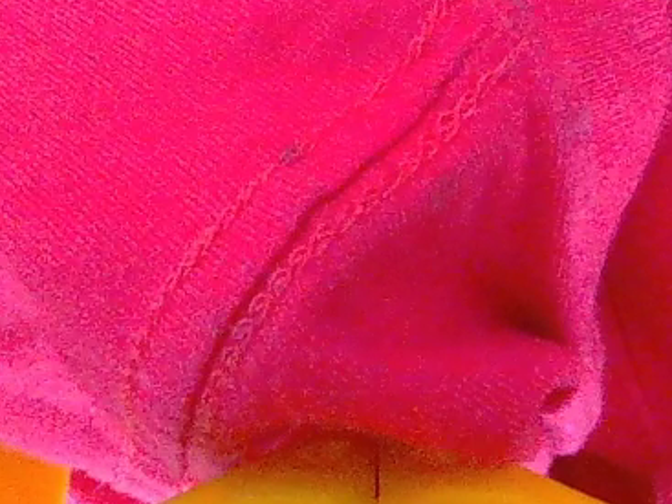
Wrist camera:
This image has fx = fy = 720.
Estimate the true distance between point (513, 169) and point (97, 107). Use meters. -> About 0.046 m apart.
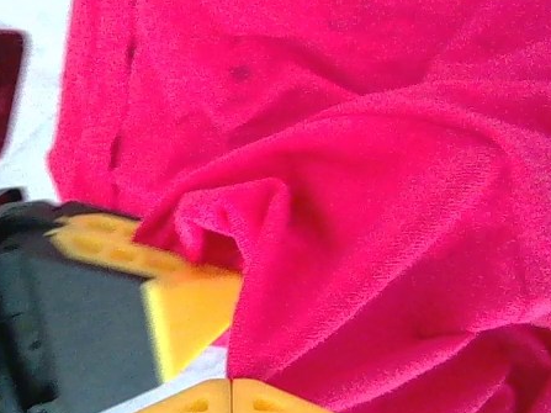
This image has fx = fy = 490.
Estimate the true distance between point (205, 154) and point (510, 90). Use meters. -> About 0.192 m apart.
